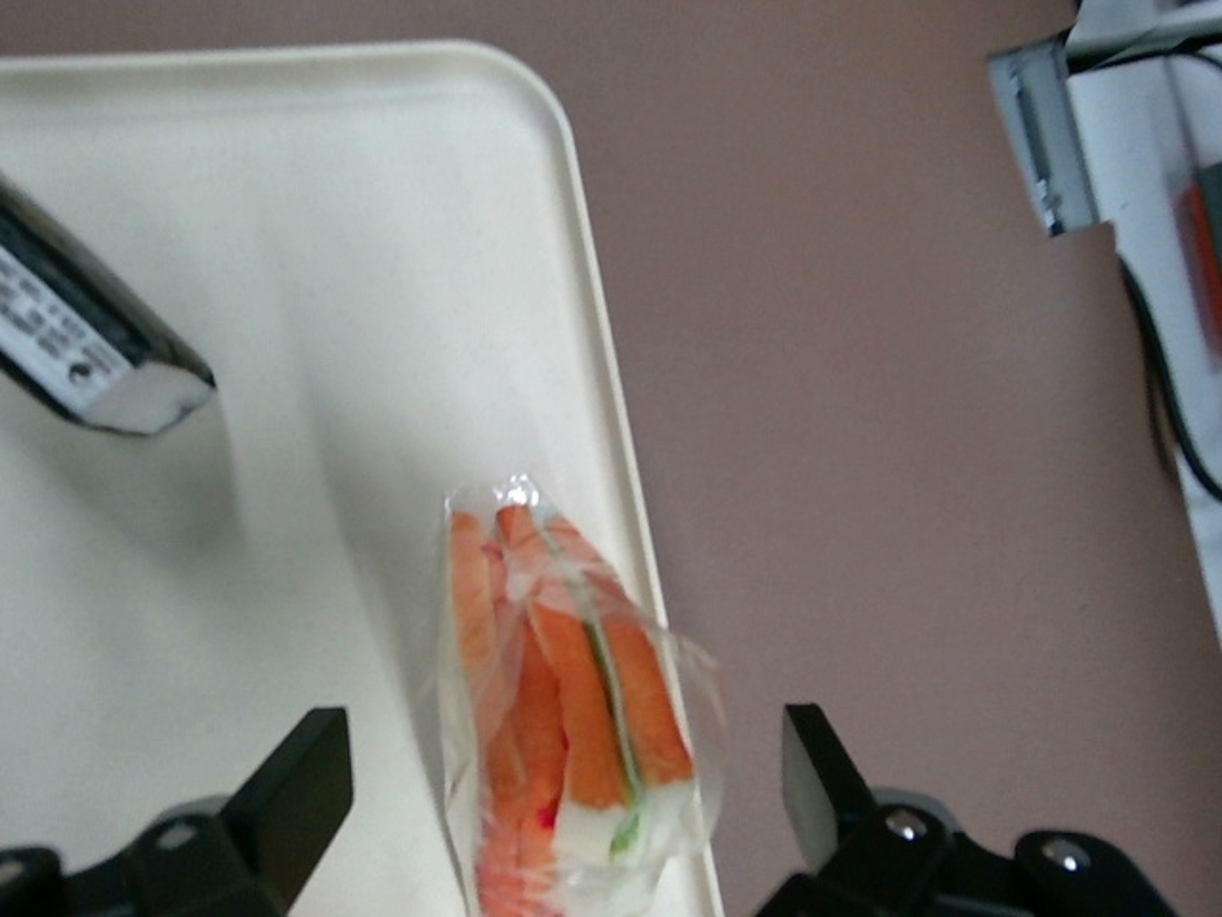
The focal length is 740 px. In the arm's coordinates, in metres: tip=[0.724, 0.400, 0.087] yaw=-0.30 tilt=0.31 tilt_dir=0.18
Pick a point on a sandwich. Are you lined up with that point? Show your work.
Sandwich: pixel (566, 719)
Going straight down, the gripper lands at: (573, 712)
Gap right in the image ≈ -0.003 m
Gap up in the image ≈ 0.001 m
Image right, in the arm's axes = (cos(yaw), sin(yaw)) = (cos(-0.30), sin(-0.30)) = (0.955, -0.296)
Image up, in the arm's axes = (-sin(yaw), cos(yaw)) = (0.296, 0.955)
Move = gap right × image right + gap up × image up = -0.003 × (0.955, -0.296) + 0.001 × (0.296, 0.955) = (-0.003, 0.002) m
Target = tip + move = (0.724, 0.400) + (-0.003, 0.002) = (0.721, 0.402) m
Distance to move = √((-0.003)² + 0.002²) = 0.004 m
Lined up (within 0.02 m)? 0.004 < 0.02, so yes
